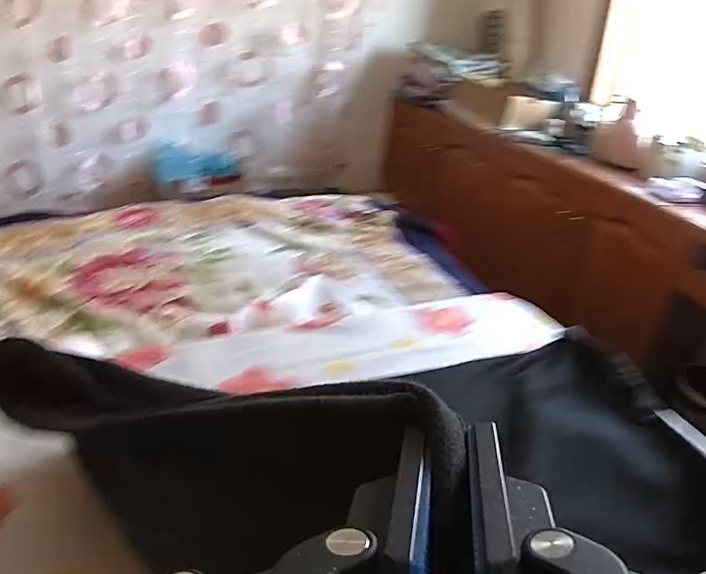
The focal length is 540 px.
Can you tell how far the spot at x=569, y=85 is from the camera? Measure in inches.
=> Around 70.5 inches.
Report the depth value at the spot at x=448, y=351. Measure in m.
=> Approximately 0.452 metres.
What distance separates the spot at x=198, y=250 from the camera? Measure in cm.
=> That's 117.4 centimetres.
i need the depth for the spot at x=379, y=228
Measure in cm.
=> 141.6 centimetres or so.
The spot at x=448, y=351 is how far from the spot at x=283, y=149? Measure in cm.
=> They're about 176.3 centimetres apart.
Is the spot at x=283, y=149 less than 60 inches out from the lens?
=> nope
